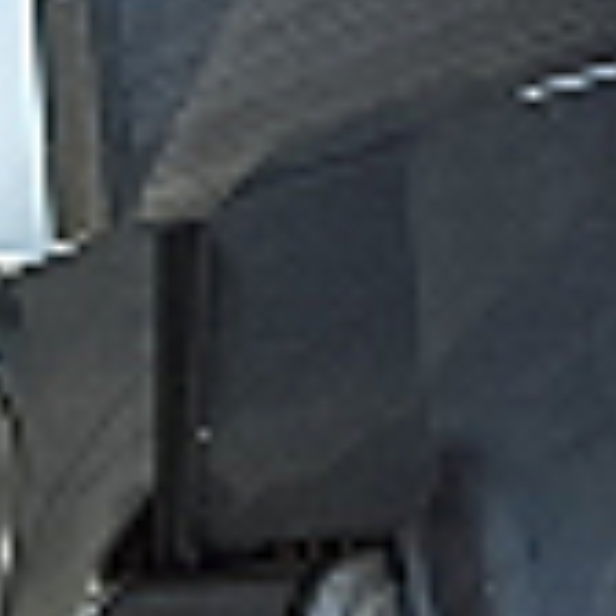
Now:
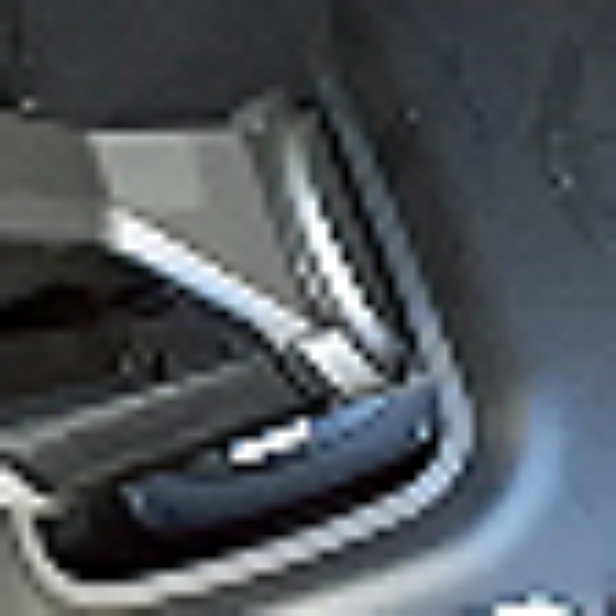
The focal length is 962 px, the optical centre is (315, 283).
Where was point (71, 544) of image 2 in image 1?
out of view
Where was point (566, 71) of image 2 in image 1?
out of view
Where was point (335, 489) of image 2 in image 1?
out of view
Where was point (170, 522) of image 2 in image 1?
out of view
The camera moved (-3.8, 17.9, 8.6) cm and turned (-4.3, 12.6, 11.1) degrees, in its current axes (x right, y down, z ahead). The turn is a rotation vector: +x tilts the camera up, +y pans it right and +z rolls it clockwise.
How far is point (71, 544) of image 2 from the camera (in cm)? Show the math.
In image 1: out of view, so can't triangulate
Depth by eye ≈ 44.6 cm
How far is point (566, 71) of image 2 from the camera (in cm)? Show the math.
In image 1: out of view, so can't triangulate
Depth by eye ≈ 39.5 cm
